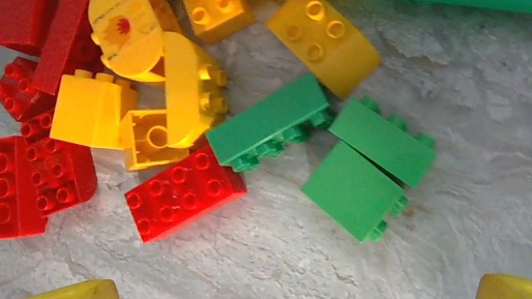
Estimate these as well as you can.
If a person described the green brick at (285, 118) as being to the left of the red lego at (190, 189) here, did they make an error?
Yes
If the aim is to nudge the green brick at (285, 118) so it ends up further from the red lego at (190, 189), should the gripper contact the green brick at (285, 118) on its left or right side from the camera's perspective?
Left
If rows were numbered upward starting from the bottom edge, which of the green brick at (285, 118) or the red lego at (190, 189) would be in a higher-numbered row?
The green brick
